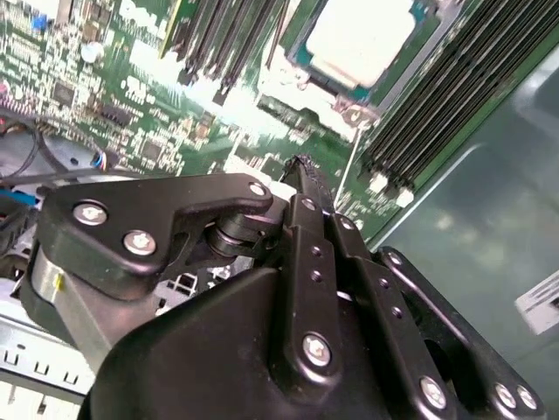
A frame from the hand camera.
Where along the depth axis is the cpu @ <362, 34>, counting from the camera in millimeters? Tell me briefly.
The cpu @ <362, 34> sits 172 millimetres from the camera.

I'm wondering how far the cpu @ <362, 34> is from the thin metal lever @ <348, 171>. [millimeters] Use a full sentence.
The vector from the thin metal lever @ <348, 171> to the cpu @ <362, 34> has a length of 82 millimetres.

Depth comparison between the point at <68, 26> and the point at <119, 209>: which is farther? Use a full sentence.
For the point at <68, 26> versus the point at <119, 209>, the deeper object is the point at <68, 26>.

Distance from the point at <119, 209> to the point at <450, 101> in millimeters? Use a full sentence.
Measured in 3D, the distance from the point at <450, 101> to the point at <119, 209> is 187 millimetres.

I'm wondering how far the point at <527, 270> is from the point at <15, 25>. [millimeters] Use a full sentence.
A string stretched from the point at <15, 25> to the point at <527, 270> would measure 278 millimetres.

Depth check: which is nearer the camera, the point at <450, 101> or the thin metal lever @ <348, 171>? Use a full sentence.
Comparing the point at <450, 101> with the thin metal lever @ <348, 171>, the nearer to the camera is the point at <450, 101>.

